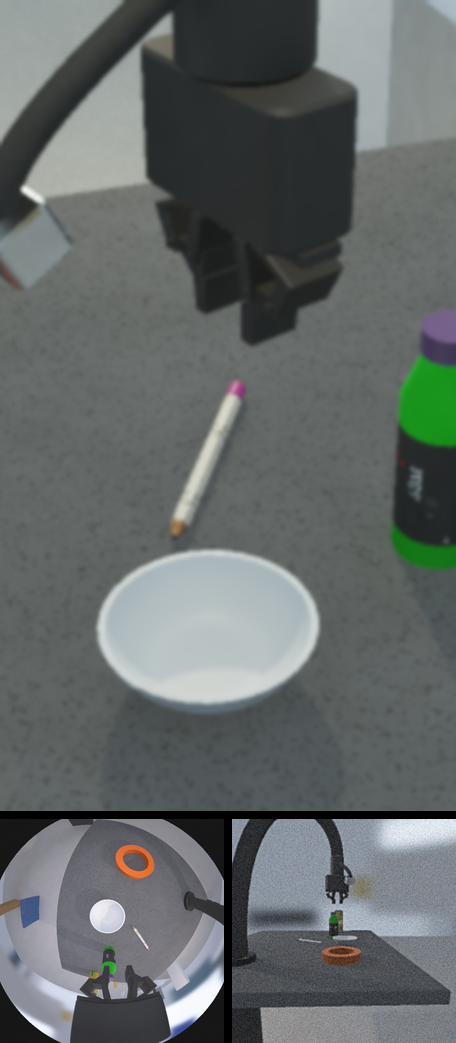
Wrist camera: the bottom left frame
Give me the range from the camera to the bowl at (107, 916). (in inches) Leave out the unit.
9.3
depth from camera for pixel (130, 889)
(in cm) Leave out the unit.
20.0
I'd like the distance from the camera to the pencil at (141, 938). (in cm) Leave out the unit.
26.9
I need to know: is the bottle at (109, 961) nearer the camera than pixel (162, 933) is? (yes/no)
yes
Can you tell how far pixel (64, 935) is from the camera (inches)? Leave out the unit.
10.6
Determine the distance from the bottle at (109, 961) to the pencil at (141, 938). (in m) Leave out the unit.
0.140
